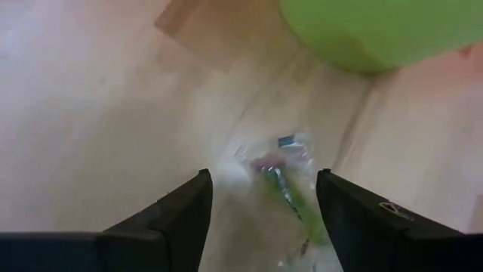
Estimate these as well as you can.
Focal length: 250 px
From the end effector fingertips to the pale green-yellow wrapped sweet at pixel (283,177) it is 0.020 m.
